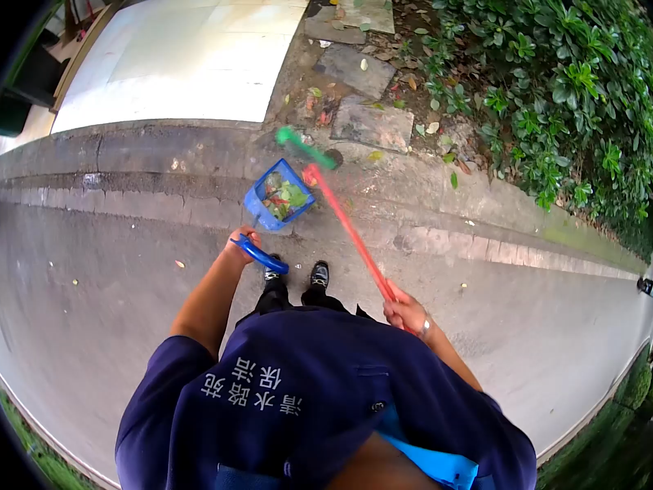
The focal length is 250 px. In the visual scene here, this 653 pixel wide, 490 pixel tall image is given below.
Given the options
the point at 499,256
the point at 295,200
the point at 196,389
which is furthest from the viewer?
the point at 499,256

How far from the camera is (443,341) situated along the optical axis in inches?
15.93

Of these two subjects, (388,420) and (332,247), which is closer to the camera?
(388,420)

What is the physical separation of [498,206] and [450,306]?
0.69 meters

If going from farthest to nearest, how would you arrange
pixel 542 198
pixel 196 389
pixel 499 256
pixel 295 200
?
pixel 499 256 > pixel 295 200 > pixel 542 198 > pixel 196 389

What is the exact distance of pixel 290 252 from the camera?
1.18m

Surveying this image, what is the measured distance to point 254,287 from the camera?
116.3cm

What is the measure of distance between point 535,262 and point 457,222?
0.93 meters

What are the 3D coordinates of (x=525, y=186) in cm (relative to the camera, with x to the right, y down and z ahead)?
(82.7, -25.1, 78.8)

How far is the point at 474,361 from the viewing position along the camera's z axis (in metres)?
1.55

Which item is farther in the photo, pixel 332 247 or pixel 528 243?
pixel 528 243

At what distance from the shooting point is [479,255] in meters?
1.34

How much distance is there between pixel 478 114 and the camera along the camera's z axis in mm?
1137

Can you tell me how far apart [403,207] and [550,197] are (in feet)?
2.38

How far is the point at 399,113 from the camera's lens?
1.12 m

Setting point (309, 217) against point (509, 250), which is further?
point (509, 250)

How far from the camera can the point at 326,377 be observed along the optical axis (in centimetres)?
18.6

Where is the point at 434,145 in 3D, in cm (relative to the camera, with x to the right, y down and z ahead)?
(55.6, -52.8, 115.9)

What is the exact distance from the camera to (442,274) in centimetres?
131.5

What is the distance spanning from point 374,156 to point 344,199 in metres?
0.25

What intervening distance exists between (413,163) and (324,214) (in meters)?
0.51

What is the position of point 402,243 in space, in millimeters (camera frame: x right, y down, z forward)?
(392, -6, 1255)

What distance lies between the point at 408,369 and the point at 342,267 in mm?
1013
